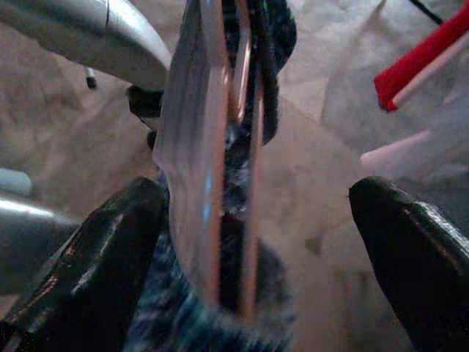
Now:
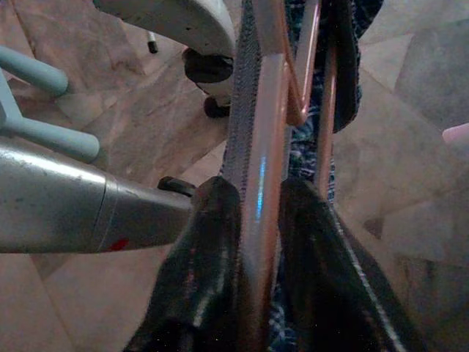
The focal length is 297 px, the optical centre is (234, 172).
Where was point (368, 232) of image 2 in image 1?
[308, 249]
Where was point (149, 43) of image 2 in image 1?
[88, 79]
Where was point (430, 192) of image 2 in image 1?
hidden
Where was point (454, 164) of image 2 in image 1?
hidden
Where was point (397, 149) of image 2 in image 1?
[326, 173]
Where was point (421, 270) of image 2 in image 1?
[356, 282]
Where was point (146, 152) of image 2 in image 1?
[86, 188]
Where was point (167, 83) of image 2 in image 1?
[108, 118]
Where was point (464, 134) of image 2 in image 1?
[377, 158]
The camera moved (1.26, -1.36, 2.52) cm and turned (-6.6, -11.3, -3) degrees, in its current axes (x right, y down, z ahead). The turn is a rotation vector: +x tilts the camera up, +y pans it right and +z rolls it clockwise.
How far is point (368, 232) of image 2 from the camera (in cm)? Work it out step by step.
Same point in image 1: (308, 249)
Lens distortion: small
Without the rotation = (308, 249) rotated by (6.6, 11.3, 3) degrees = (368, 223)
Disparity in y = 223 - 232 = -9 px, too small to triangulate
Depth by eye ≈ 73.2 cm
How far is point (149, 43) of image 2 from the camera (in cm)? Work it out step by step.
Same point in image 1: (88, 79)
Lens distortion: small
Without the rotation = (88, 79) rotated by (6.6, 11.3, 3) degrees = (156, 42)
Disparity in x = 156 - 149 = 7 px, too small to triangulate
Depth by eye ≈ 87.0 cm
